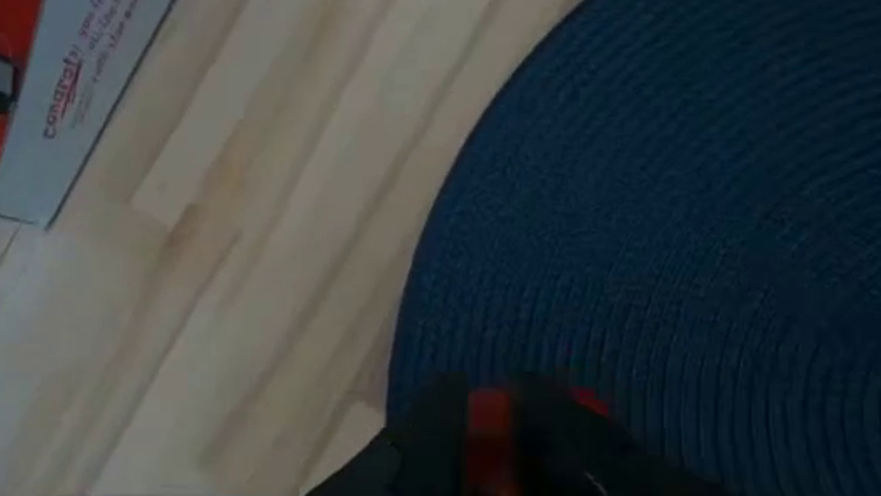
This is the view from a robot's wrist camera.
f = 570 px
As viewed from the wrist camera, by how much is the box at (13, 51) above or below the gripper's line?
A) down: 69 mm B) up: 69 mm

B

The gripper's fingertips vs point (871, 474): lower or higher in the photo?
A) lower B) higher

B

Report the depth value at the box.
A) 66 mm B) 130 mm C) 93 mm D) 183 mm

D

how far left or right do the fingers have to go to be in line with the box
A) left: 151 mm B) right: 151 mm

A

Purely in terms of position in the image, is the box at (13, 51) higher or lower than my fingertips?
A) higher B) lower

A

